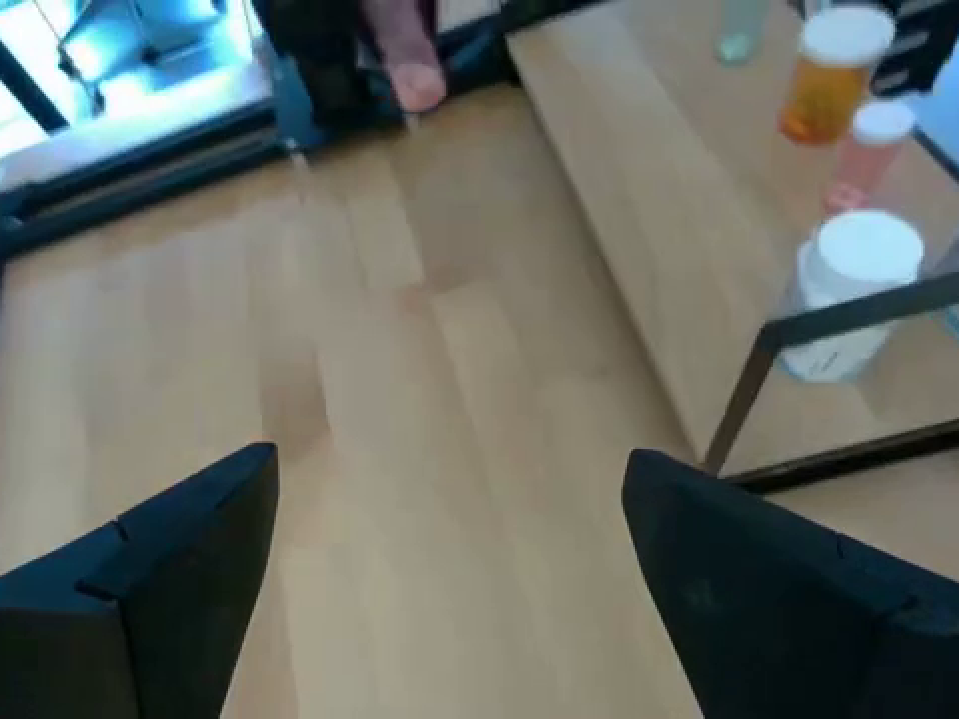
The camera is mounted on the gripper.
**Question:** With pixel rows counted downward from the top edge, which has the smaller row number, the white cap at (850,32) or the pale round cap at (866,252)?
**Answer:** The white cap.

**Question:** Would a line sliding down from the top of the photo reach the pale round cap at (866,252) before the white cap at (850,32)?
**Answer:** No.

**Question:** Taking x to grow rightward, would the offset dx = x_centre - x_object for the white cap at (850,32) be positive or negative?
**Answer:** Negative.

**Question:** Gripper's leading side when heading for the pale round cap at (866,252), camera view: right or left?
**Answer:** Right.

